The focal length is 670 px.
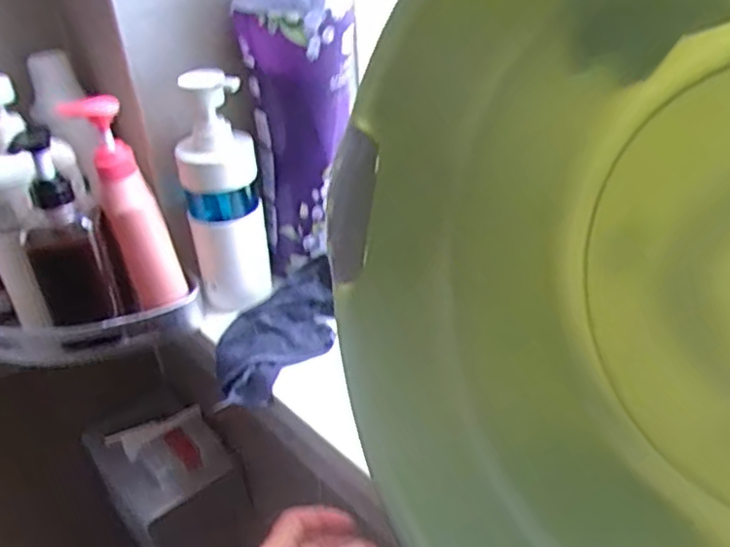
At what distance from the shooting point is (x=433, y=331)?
1.925 ft

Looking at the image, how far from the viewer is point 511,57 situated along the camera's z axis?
0.42m

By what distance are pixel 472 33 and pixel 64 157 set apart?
1.439 ft

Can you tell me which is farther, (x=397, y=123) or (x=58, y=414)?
(x=58, y=414)

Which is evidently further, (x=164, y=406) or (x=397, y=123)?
(x=164, y=406)

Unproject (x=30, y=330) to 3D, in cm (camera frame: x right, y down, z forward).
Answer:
(-31.0, 5.3, 62.0)

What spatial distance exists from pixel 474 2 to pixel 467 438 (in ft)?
1.43

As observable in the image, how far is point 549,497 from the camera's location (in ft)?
2.29

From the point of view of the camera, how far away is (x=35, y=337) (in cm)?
62.6

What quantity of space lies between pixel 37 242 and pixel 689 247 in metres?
0.53

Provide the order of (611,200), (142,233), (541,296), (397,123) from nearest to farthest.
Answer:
(397,123) → (611,200) → (541,296) → (142,233)

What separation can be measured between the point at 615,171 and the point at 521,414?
273mm

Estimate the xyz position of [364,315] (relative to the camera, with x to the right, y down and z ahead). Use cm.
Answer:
(0.0, 3.5, 54.8)

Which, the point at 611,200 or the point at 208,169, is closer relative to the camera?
the point at 611,200

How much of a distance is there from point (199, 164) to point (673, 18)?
16.17 inches

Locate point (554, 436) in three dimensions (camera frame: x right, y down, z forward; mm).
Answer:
(191, 165, 676)

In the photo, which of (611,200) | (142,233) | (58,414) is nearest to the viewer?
(611,200)

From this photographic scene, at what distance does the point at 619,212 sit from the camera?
0.51 metres

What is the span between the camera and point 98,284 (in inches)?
25.37

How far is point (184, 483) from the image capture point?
79.3 centimetres

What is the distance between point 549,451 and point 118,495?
514mm

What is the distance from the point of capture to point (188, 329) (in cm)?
67.6

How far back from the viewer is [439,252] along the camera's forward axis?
530 mm
